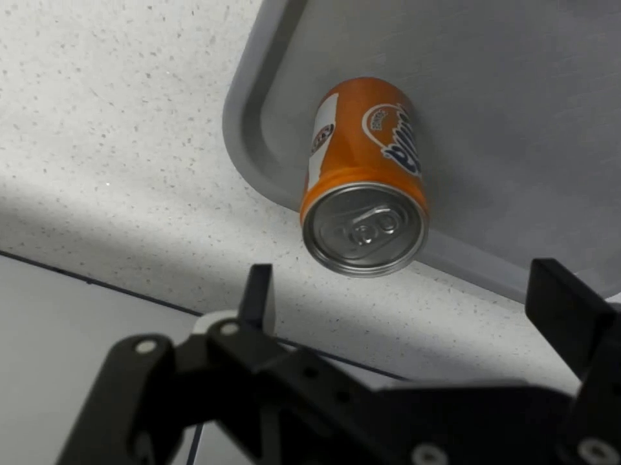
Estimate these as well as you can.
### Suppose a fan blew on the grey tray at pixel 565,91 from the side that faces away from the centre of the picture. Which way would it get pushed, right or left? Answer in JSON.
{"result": "left"}

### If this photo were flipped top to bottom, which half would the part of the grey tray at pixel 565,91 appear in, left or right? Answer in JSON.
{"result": "right"}

